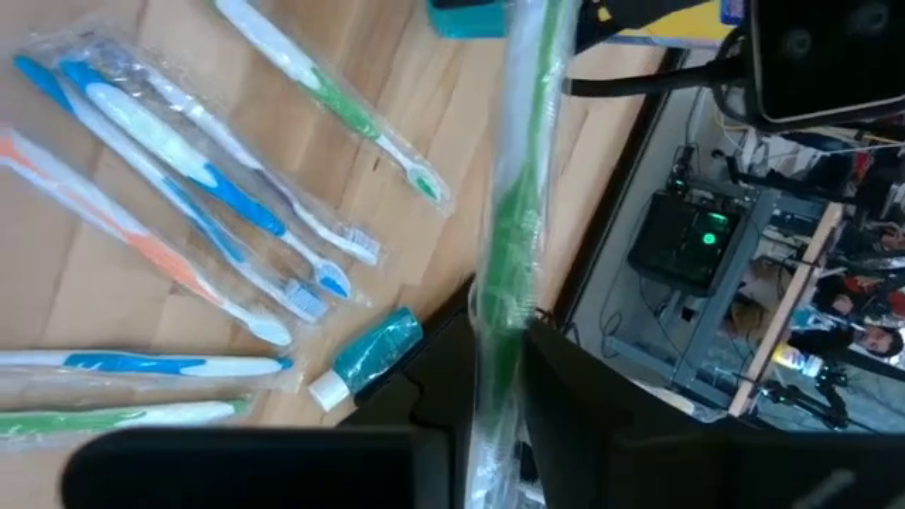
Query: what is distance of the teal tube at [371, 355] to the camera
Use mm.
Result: 334 millimetres.
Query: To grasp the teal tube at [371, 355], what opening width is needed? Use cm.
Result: 3.4 centimetres.
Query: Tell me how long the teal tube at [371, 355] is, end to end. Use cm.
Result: 9.3 centimetres.
